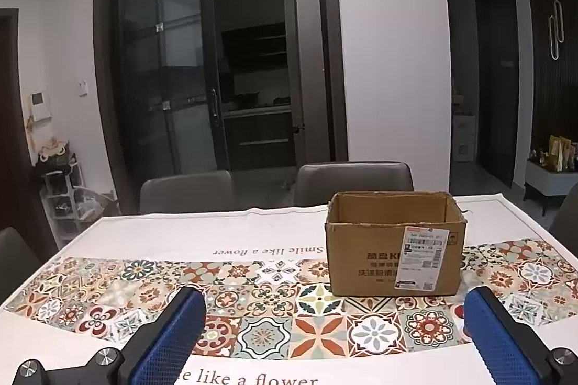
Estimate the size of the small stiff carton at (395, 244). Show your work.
True size ≈ 23.0 cm
Edges: (326, 244), (463, 244)
Apparent size = 463 − 326 = 137 px
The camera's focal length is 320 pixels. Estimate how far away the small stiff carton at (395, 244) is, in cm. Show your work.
Distance from the camera = focal length × true size ÷ apparent size = 320 × 23.0 ÷ 137 = 53.7 cm
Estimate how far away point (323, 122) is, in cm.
180.2
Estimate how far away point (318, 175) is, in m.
1.011
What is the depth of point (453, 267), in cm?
52.1
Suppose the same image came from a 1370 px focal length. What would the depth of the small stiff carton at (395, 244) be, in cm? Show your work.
Distance from the camera = focal length × true size ÷ apparent size = 1370 × 23.0 ÷ 137 = 230.0 cm
